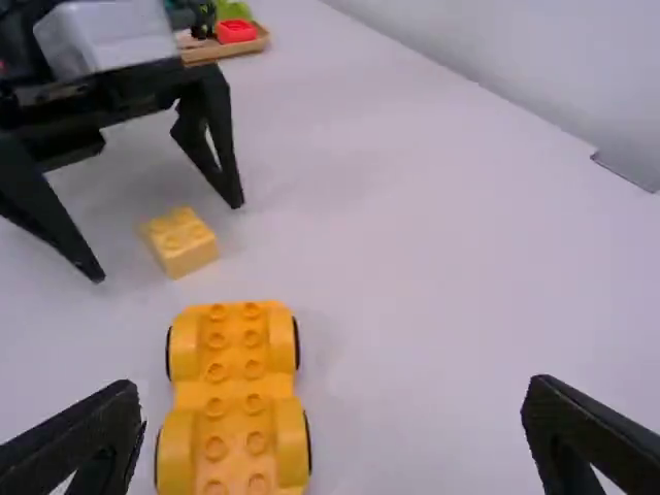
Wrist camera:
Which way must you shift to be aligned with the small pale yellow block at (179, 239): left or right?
left
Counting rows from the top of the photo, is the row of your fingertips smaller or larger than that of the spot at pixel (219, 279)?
larger
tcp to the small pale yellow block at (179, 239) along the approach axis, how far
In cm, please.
about 14.4 centimetres
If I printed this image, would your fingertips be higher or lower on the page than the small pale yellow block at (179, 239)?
lower
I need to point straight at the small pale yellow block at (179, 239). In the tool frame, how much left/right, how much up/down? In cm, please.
left by 8.9 centimetres, down by 2.3 centimetres
